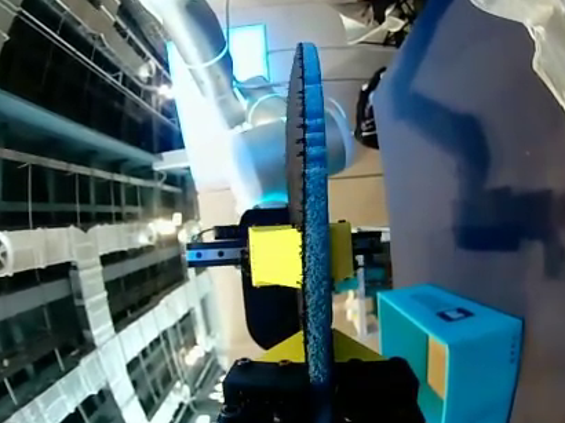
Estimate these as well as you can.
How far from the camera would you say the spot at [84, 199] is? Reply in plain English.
The photo places the spot at [84, 199] at a depth of 4.42 metres.
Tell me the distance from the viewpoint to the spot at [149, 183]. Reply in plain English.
Seen from the camera, the spot at [149, 183] lies at a depth of 6.30 metres.
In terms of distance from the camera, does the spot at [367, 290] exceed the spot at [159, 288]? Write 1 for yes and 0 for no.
0
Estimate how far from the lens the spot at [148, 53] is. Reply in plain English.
From the lens, the spot at [148, 53] is about 5.35 metres away.
